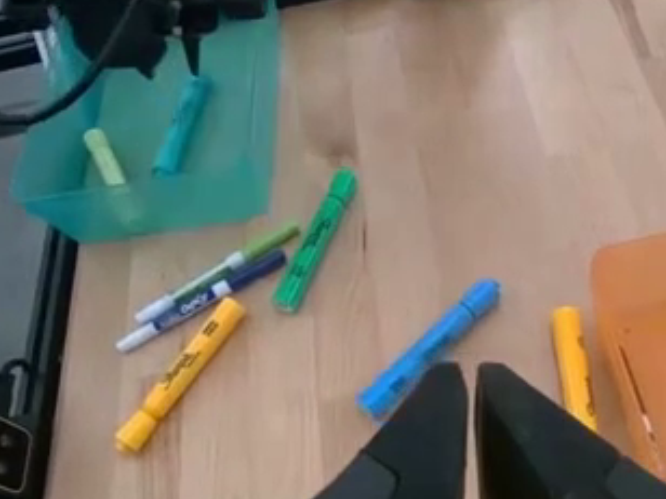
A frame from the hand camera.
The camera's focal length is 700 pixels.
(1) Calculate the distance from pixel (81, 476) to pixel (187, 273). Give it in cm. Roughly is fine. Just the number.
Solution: 16
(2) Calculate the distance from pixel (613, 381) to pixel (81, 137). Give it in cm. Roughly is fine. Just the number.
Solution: 49
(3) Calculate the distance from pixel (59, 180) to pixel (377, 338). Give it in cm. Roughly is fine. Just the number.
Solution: 30
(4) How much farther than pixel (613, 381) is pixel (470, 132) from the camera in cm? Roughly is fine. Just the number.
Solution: 14
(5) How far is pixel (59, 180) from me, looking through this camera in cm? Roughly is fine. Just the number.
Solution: 60
